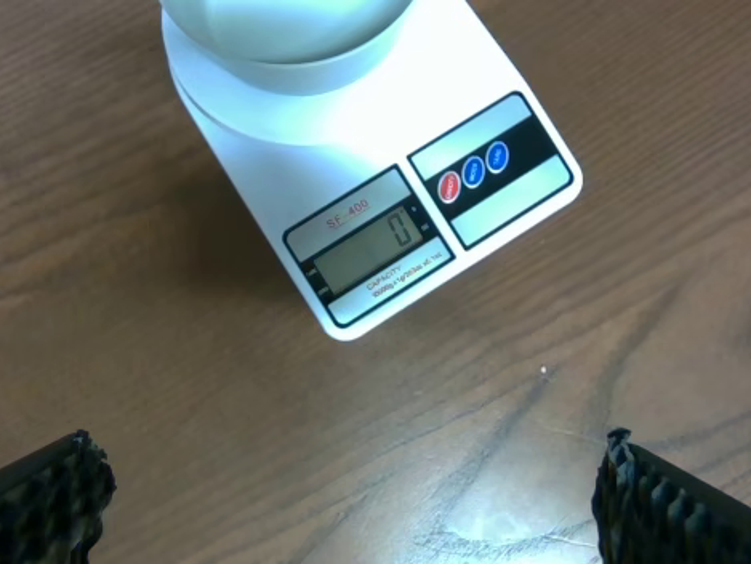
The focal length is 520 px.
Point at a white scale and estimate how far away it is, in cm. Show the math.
Location: (396, 170)
Endpoints: (238, 190), (488, 34)
Apparent size = sqrt((488 - 238)^2 + (190 - 34)^2) = 295 px
Actual size: about 15.0 cm
Distance = focal length * actual size / apparent size = 520 * 15.0 / 295 = 26.4 cm
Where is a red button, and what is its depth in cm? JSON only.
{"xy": [450, 185], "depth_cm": 25.7}
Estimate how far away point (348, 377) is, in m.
0.264
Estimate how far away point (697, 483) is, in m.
0.077
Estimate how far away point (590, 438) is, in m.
0.257
